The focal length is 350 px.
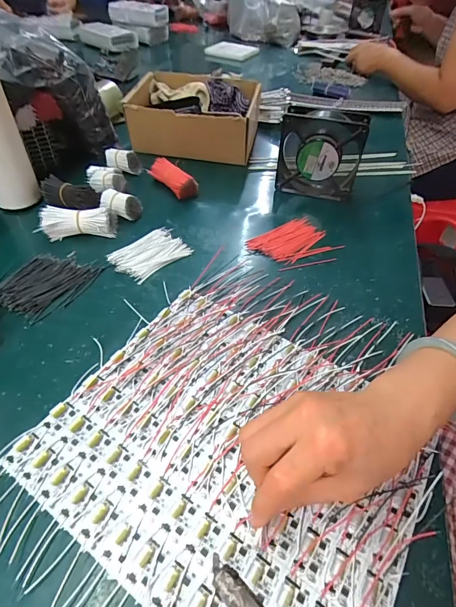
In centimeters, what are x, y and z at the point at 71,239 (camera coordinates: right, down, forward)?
(-20.9, -8.6, 47.2)

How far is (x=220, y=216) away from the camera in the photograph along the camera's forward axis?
522mm

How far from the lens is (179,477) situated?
278mm

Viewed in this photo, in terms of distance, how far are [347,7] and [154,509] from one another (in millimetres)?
1964

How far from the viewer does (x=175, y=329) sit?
36.8 centimetres

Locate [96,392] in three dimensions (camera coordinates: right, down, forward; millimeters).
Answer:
(-121, 82, 323)

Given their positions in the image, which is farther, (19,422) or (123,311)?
(123,311)

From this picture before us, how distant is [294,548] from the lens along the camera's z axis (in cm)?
24.9

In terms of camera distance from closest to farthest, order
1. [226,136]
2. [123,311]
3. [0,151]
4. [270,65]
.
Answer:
[123,311]
[0,151]
[226,136]
[270,65]

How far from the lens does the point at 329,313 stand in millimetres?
397

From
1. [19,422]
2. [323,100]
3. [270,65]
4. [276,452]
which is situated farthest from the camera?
[270,65]

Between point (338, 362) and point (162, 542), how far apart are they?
21.9 cm

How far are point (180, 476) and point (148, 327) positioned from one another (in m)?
0.15

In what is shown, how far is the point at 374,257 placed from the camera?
0.47m

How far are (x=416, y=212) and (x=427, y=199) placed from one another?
16.12 inches

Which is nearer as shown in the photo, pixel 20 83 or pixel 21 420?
pixel 21 420

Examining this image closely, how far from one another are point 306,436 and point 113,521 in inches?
6.21

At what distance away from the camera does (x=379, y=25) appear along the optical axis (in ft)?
4.57

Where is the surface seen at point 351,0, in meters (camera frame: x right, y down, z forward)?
(0.545, -1.337, 1.556)

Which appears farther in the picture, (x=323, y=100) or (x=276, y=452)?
(x=323, y=100)

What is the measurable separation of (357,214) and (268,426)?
0.41m

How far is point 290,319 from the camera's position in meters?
0.39

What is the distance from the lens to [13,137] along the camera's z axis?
1.514 feet
